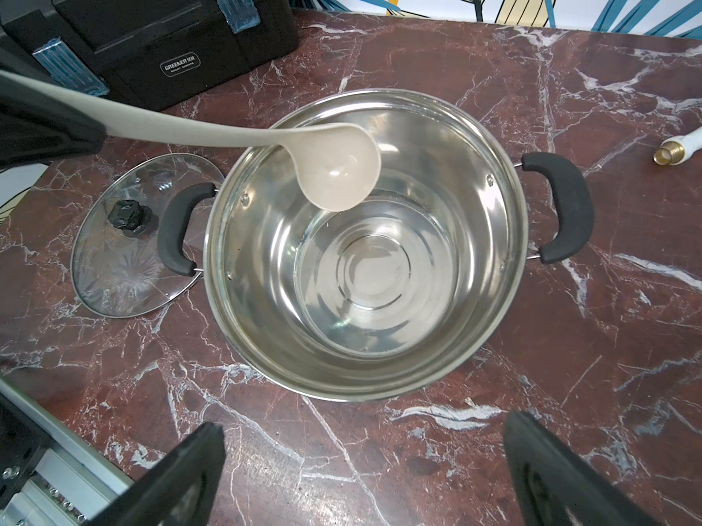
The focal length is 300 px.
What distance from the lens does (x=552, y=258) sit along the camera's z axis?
19.6 centimetres

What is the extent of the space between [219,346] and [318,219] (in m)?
0.18

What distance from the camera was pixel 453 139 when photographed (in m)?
0.26

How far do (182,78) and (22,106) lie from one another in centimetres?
47.7

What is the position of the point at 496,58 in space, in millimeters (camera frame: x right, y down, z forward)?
(214, -282, 424)

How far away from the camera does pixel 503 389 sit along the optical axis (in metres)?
0.28

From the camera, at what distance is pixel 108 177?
0.50 m

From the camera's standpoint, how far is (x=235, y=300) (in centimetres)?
25.3

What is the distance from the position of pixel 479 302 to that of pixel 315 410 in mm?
194

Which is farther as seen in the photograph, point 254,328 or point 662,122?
point 662,122

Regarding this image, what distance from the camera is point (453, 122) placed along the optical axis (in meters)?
0.26

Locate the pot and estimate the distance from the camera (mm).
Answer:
(248, 282), 283 mm

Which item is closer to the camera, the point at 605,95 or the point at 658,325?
the point at 658,325

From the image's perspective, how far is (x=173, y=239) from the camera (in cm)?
26.0

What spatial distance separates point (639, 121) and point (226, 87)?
608mm

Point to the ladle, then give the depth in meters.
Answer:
(340, 172), 0.296 meters

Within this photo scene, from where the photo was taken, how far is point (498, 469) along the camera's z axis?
257 mm

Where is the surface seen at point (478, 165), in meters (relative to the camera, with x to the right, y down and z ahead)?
(0.110, -0.079, 0.249)

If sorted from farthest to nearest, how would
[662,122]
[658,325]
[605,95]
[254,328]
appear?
[605,95]
[662,122]
[658,325]
[254,328]
